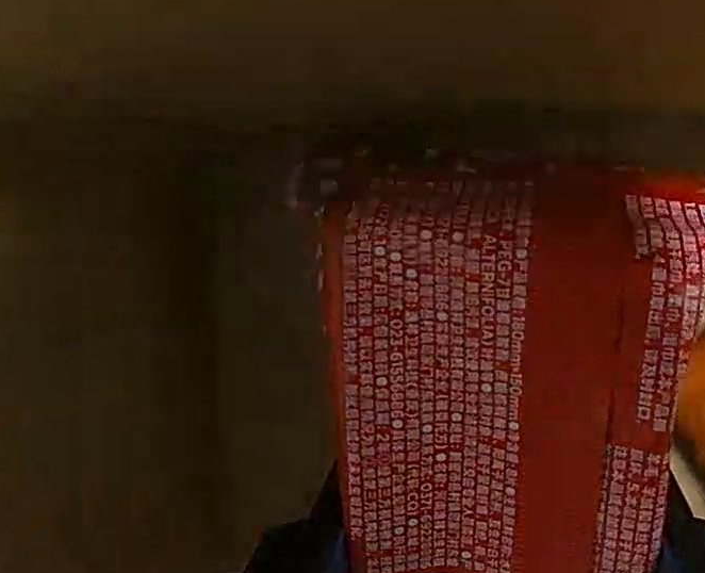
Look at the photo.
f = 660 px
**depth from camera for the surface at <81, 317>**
The surface at <81, 317> sits about 12.8 centimetres away.

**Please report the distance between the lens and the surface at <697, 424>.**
Close to 12.9 centimetres.

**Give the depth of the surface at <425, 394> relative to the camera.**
It's about 8.7 centimetres away.

